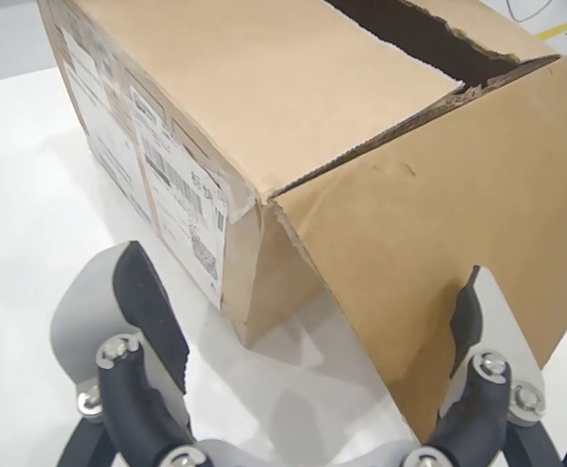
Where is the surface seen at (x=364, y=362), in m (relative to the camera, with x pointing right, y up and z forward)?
(0.061, -0.097, 0.239)

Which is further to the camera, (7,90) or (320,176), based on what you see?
(7,90)

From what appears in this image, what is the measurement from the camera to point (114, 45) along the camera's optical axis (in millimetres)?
143

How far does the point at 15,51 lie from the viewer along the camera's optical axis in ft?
4.34

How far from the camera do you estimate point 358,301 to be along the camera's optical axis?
0.359ft

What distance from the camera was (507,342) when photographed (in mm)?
86

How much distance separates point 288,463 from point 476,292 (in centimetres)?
16.8

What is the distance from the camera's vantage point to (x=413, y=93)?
14.5 centimetres

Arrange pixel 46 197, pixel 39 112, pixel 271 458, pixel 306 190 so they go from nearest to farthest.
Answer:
pixel 306 190, pixel 271 458, pixel 46 197, pixel 39 112

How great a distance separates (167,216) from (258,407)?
0.454 ft

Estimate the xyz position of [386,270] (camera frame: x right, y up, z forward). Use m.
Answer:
(0.037, -0.013, 0.116)

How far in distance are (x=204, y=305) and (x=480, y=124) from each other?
0.685 feet

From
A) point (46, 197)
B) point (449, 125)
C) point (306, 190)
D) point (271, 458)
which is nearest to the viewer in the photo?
point (306, 190)

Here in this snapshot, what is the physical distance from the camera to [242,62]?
0.466 feet

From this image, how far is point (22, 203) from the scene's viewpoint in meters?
0.27

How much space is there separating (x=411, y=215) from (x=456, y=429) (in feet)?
0.26

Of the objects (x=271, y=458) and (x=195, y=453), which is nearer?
(x=195, y=453)

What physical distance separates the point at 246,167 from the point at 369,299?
0.199ft

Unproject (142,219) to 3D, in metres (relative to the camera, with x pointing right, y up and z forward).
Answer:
(-0.116, 0.011, 0.280)

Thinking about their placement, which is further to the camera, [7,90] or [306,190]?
[7,90]

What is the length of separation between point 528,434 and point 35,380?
25.7cm

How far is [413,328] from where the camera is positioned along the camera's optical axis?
11.7 centimetres

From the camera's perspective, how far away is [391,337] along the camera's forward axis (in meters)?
0.11
